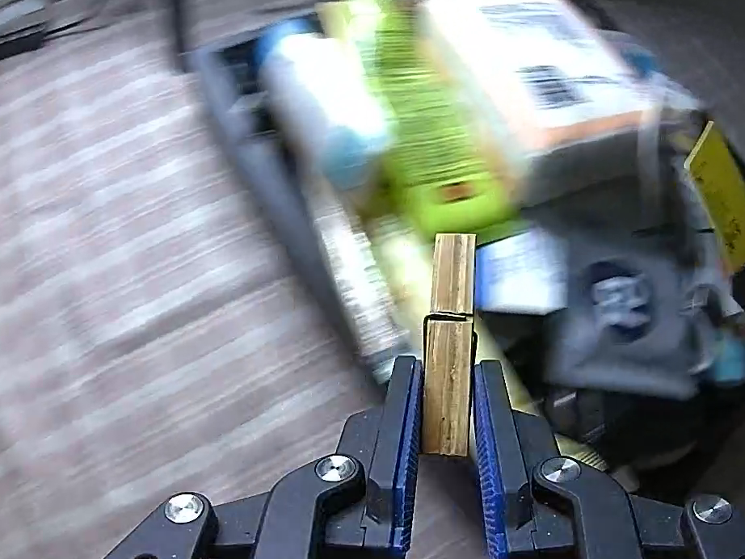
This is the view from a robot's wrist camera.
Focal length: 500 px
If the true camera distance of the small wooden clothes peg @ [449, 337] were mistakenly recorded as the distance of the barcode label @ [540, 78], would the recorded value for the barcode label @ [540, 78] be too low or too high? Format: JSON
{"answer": "too low"}
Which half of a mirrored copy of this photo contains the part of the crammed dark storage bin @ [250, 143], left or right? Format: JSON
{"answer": "right"}
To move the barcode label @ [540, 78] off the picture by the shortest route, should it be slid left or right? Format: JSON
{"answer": "right"}
